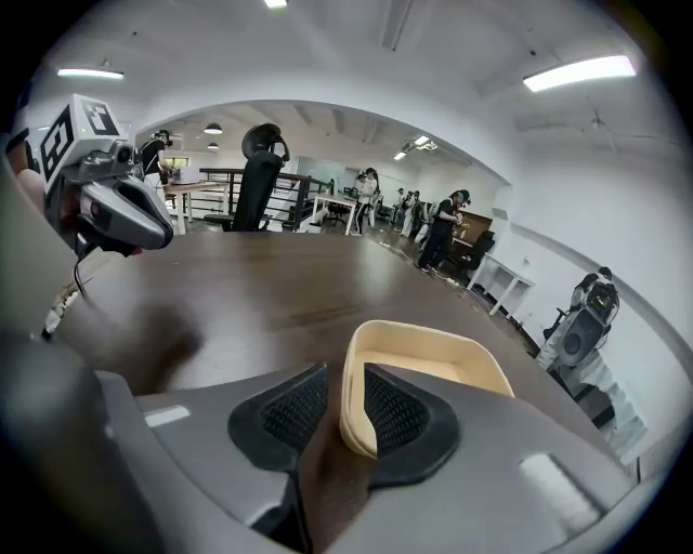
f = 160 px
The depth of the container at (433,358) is 15.8 centimetres.
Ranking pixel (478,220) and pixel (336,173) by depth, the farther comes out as pixel (336,173).
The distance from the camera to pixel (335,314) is 24.0 centimetres.
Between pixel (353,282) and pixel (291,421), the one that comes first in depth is pixel (291,421).
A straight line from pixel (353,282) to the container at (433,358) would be 20.9 centimetres long.
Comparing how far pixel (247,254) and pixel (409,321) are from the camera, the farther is pixel (247,254).
